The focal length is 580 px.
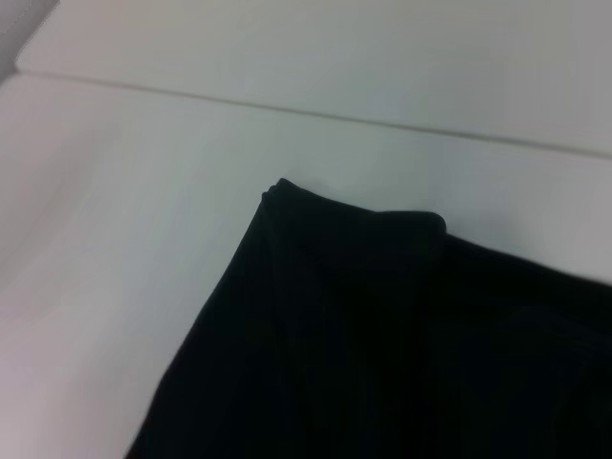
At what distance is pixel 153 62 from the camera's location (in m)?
0.58

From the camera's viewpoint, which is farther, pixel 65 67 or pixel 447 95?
pixel 65 67

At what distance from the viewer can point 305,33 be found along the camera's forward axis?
49.9 centimetres

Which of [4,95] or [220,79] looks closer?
[220,79]

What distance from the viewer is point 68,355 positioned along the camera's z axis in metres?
0.42

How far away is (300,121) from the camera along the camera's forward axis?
17.62 inches

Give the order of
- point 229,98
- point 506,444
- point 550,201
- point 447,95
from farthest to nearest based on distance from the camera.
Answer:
point 229,98
point 447,95
point 550,201
point 506,444

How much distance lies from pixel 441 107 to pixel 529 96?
0.184 feet

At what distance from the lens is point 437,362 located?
0.30m

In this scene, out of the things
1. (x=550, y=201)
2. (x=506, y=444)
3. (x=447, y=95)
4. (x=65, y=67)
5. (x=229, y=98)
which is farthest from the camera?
(x=65, y=67)

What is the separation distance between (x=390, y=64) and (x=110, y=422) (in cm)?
31.8

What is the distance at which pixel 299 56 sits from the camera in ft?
1.60

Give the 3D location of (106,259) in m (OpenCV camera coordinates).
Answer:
(-0.162, 0.023, 0.458)

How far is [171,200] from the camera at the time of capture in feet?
1.52

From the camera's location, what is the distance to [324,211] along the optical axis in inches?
14.93

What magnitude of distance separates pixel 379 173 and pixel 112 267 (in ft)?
0.72

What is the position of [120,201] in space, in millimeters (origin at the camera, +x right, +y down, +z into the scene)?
(-160, -25, 488)

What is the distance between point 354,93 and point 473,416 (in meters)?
0.25

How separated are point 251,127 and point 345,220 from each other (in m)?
0.14

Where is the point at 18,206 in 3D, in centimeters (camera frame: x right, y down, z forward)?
(-27.4, -2.3, 54.6)

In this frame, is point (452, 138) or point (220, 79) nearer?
point (452, 138)

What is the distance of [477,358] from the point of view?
11.53 inches

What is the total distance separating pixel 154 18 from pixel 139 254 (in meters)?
0.30
